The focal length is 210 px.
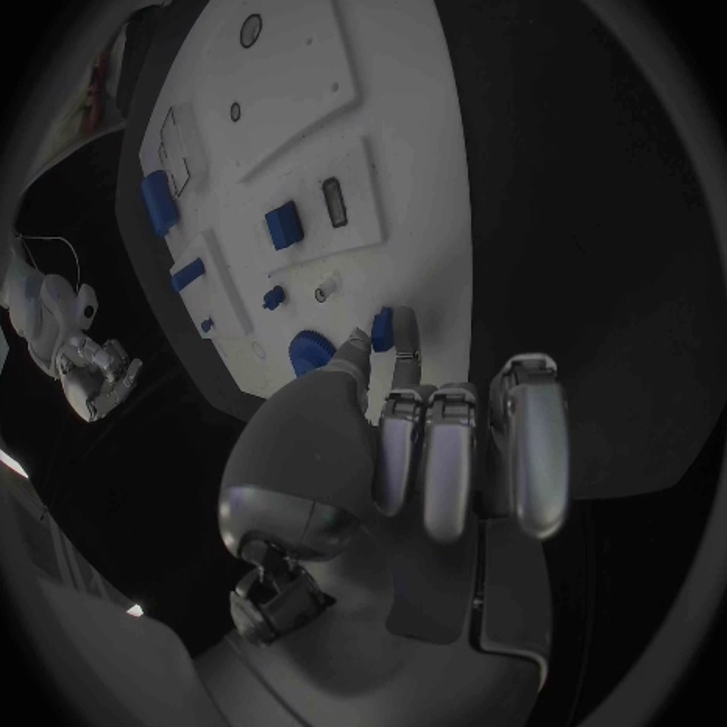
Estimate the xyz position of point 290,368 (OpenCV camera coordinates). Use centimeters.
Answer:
(-8.7, 0.5, 24.6)

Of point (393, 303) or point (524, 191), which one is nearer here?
point (524, 191)

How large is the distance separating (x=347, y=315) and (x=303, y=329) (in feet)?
0.178

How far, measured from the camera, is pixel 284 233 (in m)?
0.119

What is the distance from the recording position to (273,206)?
0.419 feet

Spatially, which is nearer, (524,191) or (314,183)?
(524,191)

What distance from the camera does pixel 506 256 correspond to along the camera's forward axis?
9.8 cm

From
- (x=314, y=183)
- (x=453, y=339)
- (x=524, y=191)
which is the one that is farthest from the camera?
(x=453, y=339)

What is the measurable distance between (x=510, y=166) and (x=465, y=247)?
0.045 m

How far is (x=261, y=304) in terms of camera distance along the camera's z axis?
0.670 feet

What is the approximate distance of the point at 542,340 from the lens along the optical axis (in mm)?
111

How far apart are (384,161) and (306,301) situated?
11.1 centimetres

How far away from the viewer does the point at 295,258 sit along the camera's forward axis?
0.146 metres

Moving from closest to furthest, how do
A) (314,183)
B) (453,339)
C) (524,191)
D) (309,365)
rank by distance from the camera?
(524,191) → (314,183) → (453,339) → (309,365)

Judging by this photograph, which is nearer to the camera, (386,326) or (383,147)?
(383,147)

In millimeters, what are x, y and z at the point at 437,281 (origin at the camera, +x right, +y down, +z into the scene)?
(46, -41, 123)

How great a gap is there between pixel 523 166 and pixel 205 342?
47.0cm

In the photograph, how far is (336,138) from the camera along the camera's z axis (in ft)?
0.318

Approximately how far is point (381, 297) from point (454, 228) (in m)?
0.062

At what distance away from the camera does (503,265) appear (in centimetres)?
10.2

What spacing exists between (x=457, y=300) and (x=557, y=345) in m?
0.078

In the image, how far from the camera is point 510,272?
0.101 meters

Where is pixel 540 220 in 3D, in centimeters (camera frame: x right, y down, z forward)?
(9.4, -6.1, 7.9)
